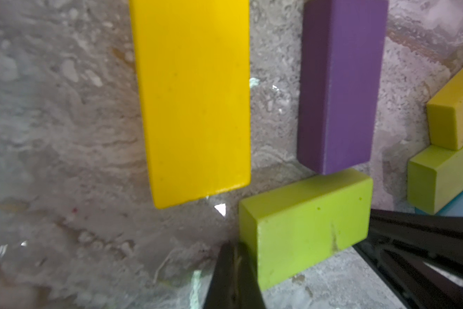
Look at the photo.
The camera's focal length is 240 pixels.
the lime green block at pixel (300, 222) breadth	3.3cm.
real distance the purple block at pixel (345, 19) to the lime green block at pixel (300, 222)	7.0cm.
